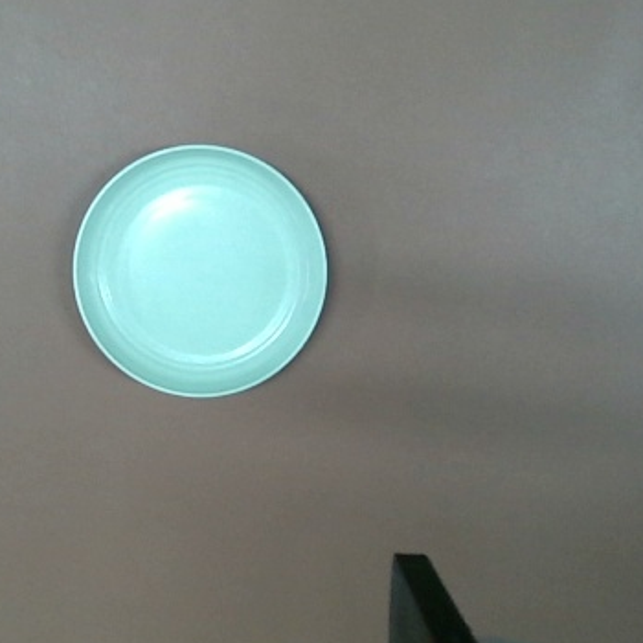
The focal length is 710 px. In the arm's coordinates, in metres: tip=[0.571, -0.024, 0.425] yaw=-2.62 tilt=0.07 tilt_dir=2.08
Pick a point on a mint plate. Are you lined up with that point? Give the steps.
Mint plate: at (201, 272)
Spot straight below the gripper: (216, 315)
Offset right in the picture ≈ -0.011 m
Offset up in the picture ≈ 0.035 m
Picture right, in the arm's axes = (cos(yaw), sin(yaw)) = (cos(-2.62), sin(-2.62)) = (-0.867, -0.498)
Picture up, in the arm's axes = (-sin(yaw), cos(yaw)) = (0.498, -0.867)
Move = offset right × picture right + offset up × picture up = -0.011 × (-0.867, -0.498) + 0.035 × (0.498, -0.867) = (0.027, -0.025) m
Target = tip + move = (0.571, -0.024) + (0.027, -0.025) = (0.598, -0.049) m
Distance to move = √(0.027² + (-0.025)²) = 0.037 m
Lined up (within 0.02 m)? 0.037 ≥ 0.02, so no
